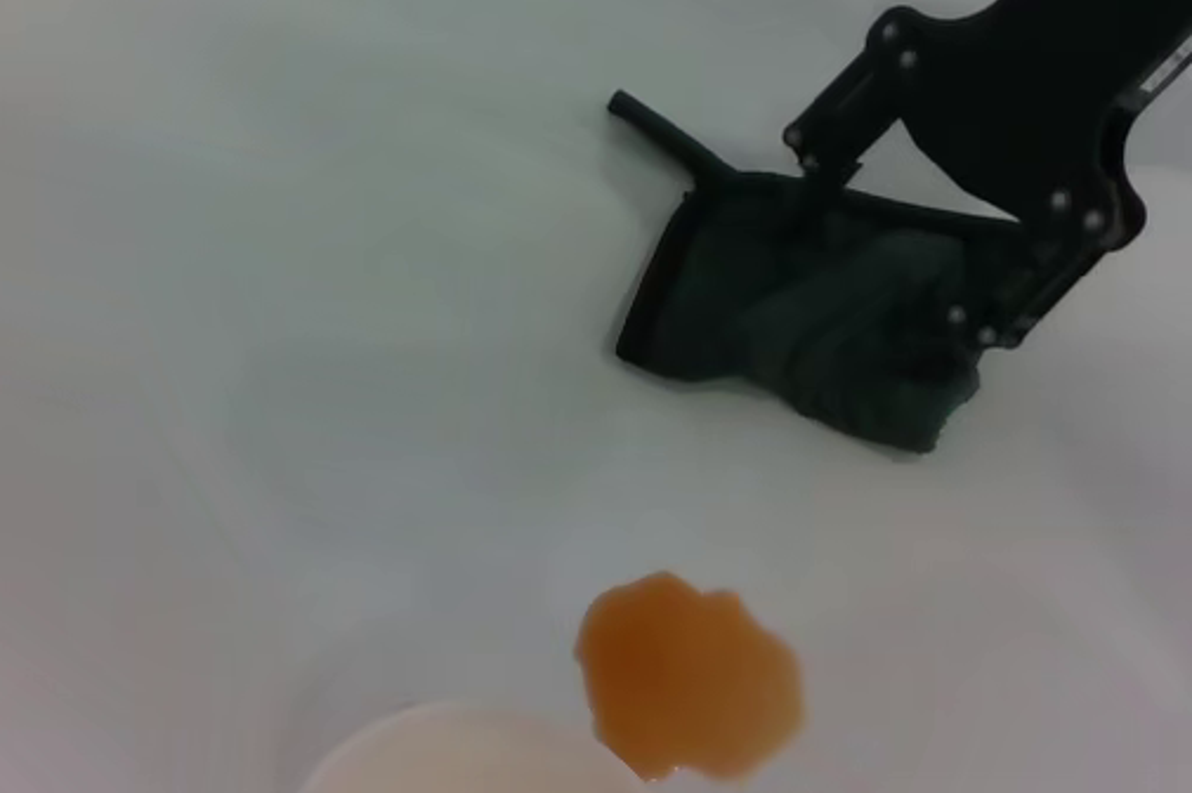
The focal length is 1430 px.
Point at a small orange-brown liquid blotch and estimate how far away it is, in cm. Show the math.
Pixel: (697, 687)
Edges: (584, 676), (798, 676)
Span in pixels = 798 - 584 = 214 px
Real span ≈ 5.5 cm
Depth = focal length × real span / span in pixels = 1430 × 5.5 / 214 = 36.8 cm
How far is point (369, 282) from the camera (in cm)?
43.8
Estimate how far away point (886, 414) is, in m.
0.416
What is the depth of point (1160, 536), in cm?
41.4
